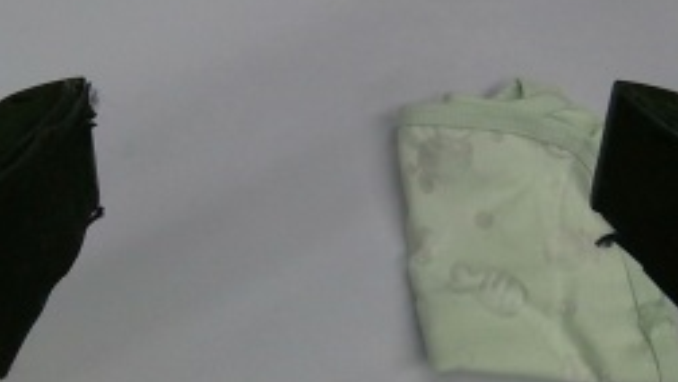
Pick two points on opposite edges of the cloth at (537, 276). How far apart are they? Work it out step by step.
Real span ~ 12.7 cm
Edges: (496, 94), (560, 377)
Apparent span = sqrt((560 - 496)**2 + (377 - 94)**2) = 290 px
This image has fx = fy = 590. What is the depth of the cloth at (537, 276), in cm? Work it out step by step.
Depth = focal length * real span / apparent span = 590 * 12.7 / 290 = 25.8 cm
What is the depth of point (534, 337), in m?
0.242
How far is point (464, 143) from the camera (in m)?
0.273
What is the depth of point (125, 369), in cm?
22.5
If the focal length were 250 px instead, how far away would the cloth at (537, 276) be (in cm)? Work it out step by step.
Depth = focal length * real span / apparent span = 250 * 12.7 / 290 = 10.9 cm
